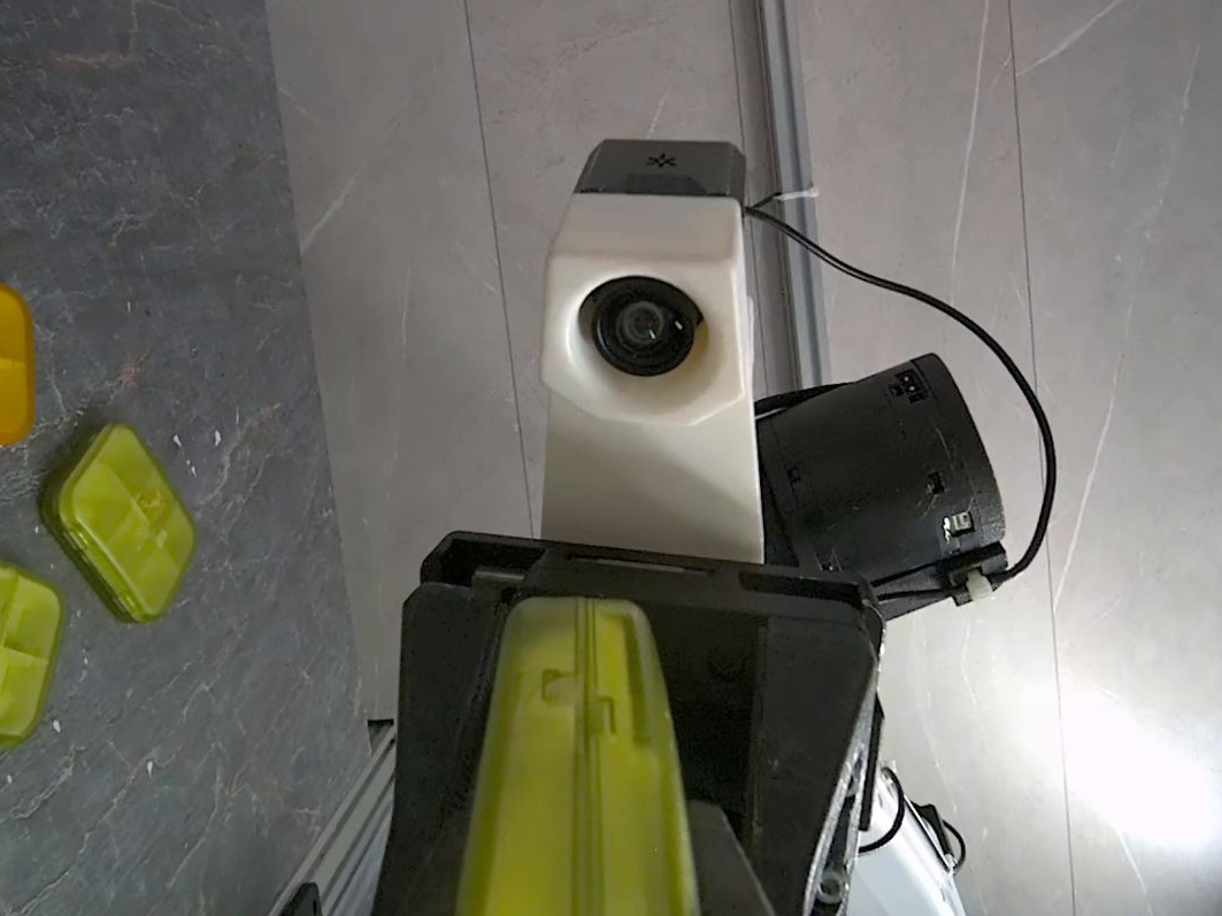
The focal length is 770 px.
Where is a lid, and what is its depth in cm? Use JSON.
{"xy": [120, 517], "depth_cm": 41.7}
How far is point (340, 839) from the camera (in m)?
0.676
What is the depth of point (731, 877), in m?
0.082
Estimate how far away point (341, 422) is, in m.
0.807
